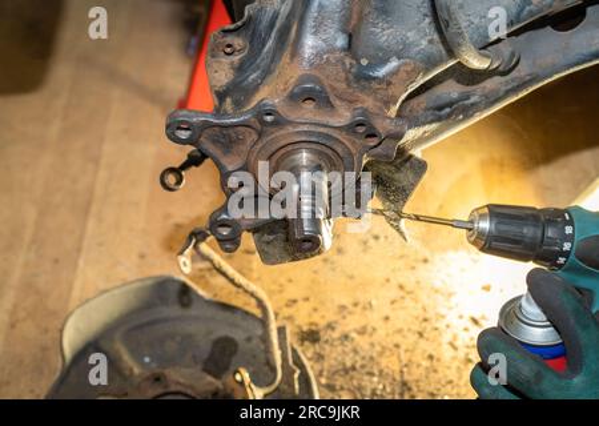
Operator: Please report the distance between the lens and the spray can @ (533,330). Use centimetres.
Robot: 82.8
Operator: I need to know if the drill bit @ (426,218) is closer than 200 centimetres to the camera.
Robot: yep
Operator: Depth comparison between the surface at (348,157) and the surface at (450,152): which is farther?
Robot: surface at (450,152)
Operator: Can you tell how far the black drill chuck @ (523,233) is from the camera (centimetres)?
Robot: 81.5
Operator: How far away does the surface at (352,64) sit from the point where this was shot (centimetres)?
Robot: 77.8
Operator: What's the depth to the surface at (482,144) (centimetres)?
Robot: 125.2
Operator: What's the length of the vector from the drill bit @ (426,218) to the spray can @ (533,330) (centimetres)?
Robot: 14.3
Operator: how far away is the black drill chuck @ (523,233) from the surface at (352,64)
Use centimetres.
Robot: 20.0
